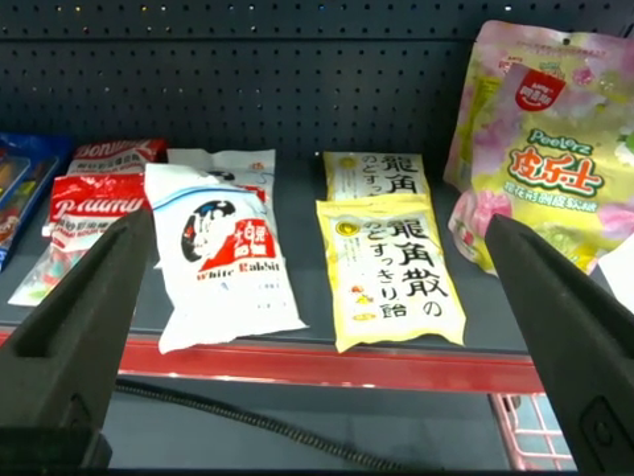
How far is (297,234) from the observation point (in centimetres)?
42.6

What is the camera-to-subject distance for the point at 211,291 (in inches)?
13.37

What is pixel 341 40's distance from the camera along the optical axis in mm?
411

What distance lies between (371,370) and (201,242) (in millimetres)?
176

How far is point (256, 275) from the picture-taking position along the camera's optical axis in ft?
1.147

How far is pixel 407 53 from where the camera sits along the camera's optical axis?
1.373ft

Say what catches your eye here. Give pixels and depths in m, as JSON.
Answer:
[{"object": "white candy bag", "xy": [221, 245], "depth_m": 0.364}, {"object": "pink-green bag", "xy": [542, 146], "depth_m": 0.335}, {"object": "yellow bag", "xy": [388, 270], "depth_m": 0.381}]

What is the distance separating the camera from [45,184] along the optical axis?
17.87 inches

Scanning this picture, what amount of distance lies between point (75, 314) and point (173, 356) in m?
0.280

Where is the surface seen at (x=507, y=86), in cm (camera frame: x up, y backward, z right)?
(12.0, -35.6, 15.1)

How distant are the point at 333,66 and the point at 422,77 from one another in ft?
0.288

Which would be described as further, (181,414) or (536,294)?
(181,414)

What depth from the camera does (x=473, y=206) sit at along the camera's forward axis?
1.294 feet

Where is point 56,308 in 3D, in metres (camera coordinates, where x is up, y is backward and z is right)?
(-0.014, -0.084, -0.053)

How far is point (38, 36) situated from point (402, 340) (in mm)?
438

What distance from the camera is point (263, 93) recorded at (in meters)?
0.450

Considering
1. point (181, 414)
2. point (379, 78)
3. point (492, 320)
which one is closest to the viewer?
point (492, 320)

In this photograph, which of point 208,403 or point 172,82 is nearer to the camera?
point 172,82
